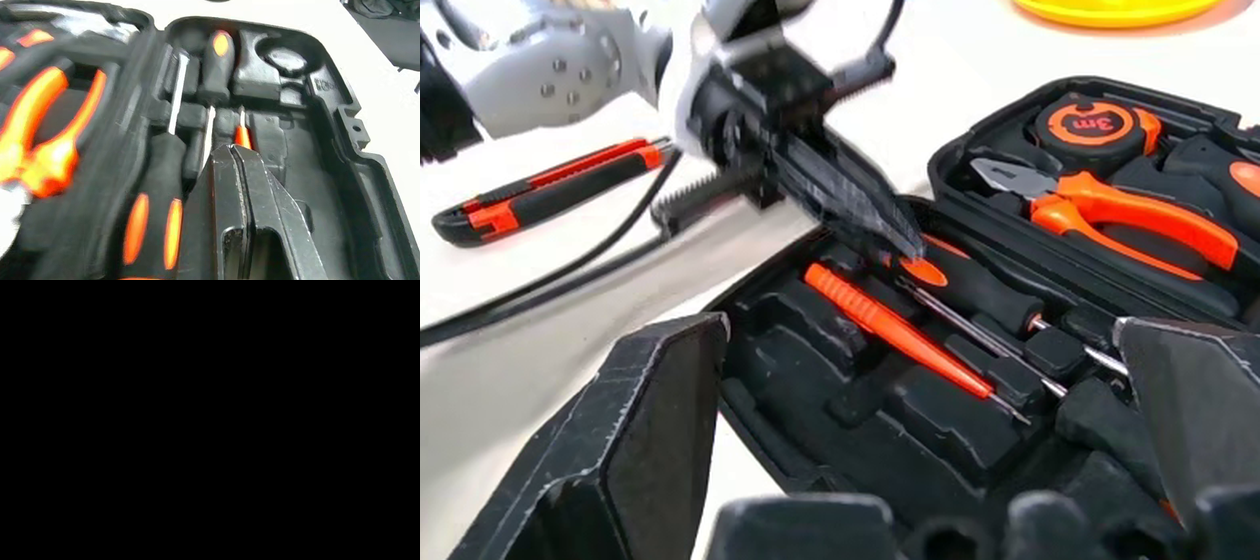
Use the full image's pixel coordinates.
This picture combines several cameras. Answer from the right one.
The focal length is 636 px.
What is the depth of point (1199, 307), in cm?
23.0
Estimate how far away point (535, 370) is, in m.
0.290
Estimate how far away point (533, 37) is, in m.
0.230
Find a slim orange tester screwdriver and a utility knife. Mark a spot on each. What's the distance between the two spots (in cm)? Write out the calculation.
Slim orange tester screwdriver: pixel (894, 330), depth ≈ 25.2 cm
Utility knife: pixel (548, 192), depth ≈ 37.4 cm
Difference across the image ≈ 21.8 cm
Depth difference = 37.4 − 25.2 = 12.2 cm
Straight-line distance = √(difference across the image² + depth difference²) = √(21.8² + 12.2²) = 25.0 cm
